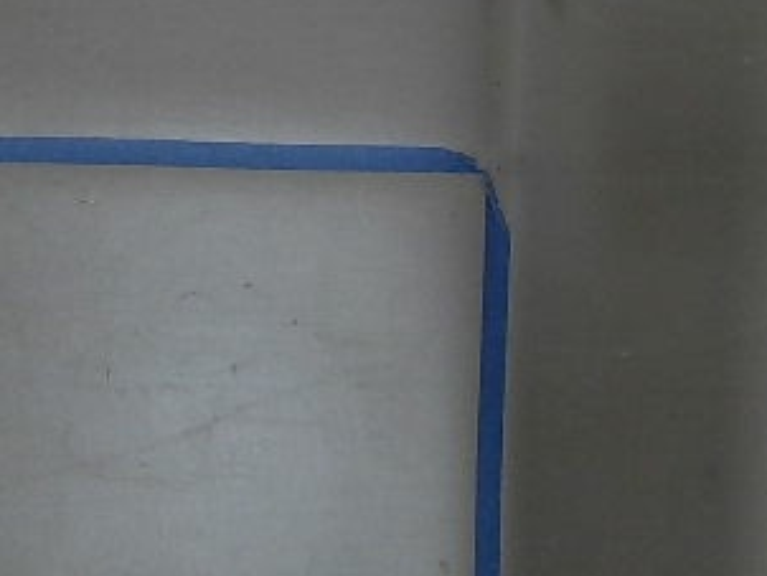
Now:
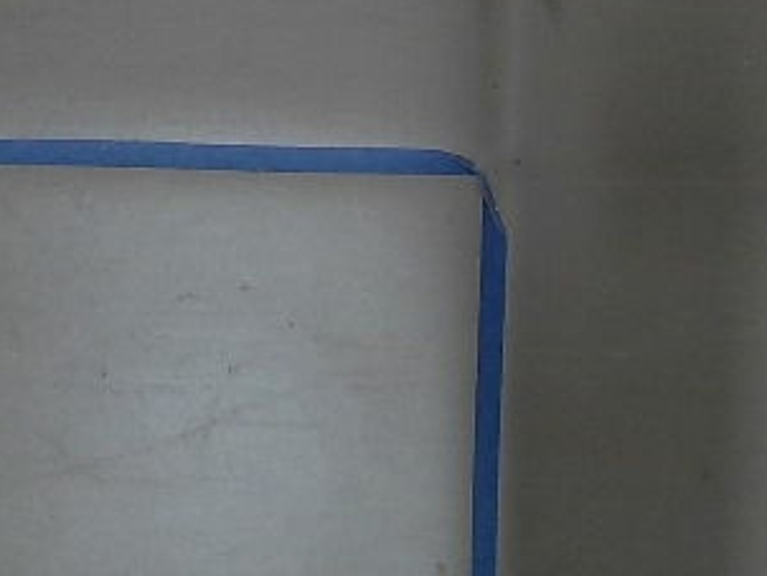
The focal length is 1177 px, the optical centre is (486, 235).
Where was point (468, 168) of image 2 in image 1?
[471, 166]
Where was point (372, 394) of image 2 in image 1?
[375, 392]
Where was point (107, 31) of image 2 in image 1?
[111, 29]
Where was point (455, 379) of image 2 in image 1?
[458, 377]
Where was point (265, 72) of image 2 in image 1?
[268, 70]
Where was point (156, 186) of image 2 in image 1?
[159, 184]
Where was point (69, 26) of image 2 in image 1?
[73, 24]
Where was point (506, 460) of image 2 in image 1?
[509, 458]
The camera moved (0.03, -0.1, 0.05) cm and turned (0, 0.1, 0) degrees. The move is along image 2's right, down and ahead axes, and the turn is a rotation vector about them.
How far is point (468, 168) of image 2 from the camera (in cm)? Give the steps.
In image 1: (471, 166)
Lens distortion: small
With the camera's turn undone = (471, 166) rotated by (0, -0.1, 0) degrees = (469, 166)
Parallax in y = 166 − 168 = -2 px, too small to triangulate
Depth ≈ 45.3 cm
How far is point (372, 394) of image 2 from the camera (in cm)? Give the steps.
In image 1: (375, 392)
Lens distortion: small
With the camera's turn undone = (375, 392) rotated by (0, -0.1, 0) degrees = (373, 392)
Parallax in y = 392 − 394 = -2 px, too small to triangulate
Depth ≈ 46.4 cm
